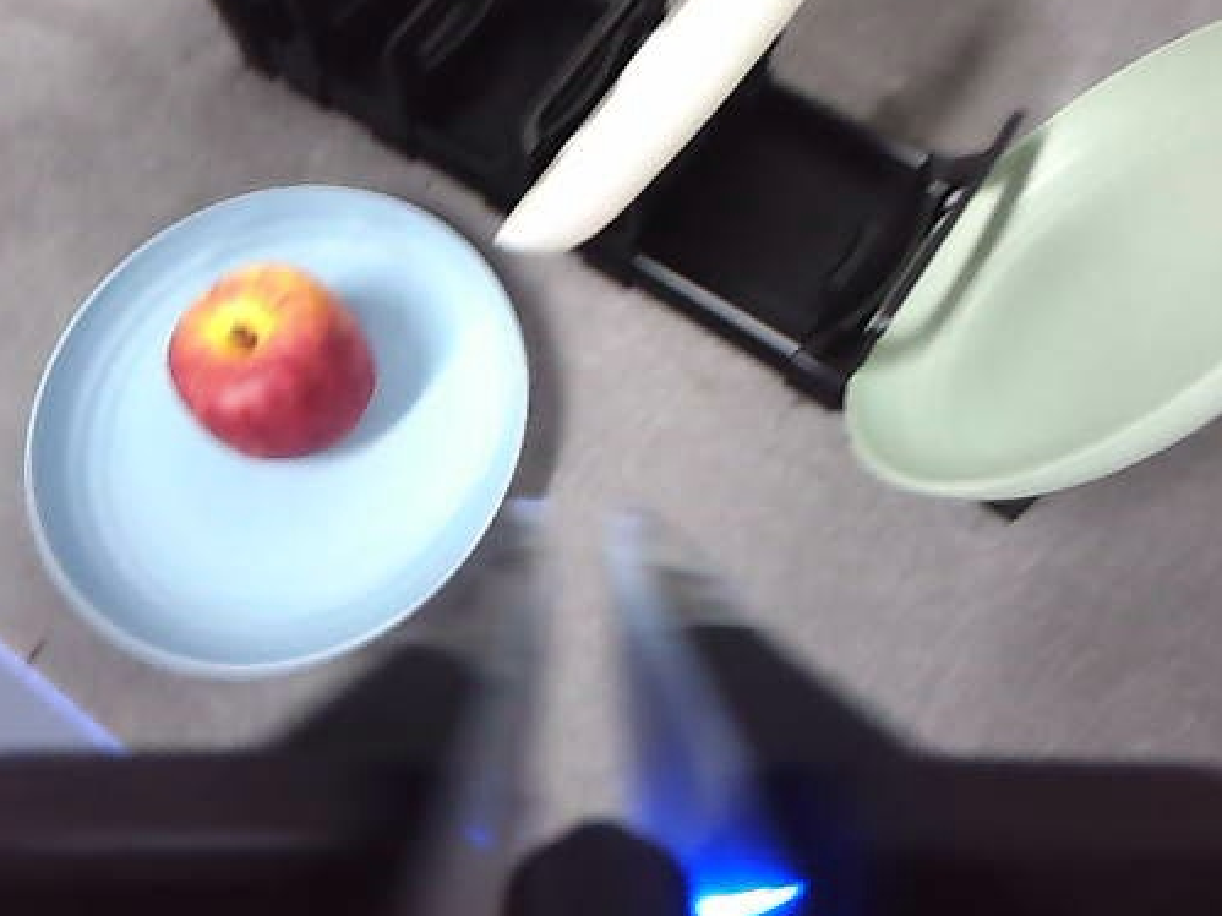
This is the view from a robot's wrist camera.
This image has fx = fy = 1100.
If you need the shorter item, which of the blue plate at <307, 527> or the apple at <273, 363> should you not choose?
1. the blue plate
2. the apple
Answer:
1
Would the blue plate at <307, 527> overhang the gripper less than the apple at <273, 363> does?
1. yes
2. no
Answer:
2
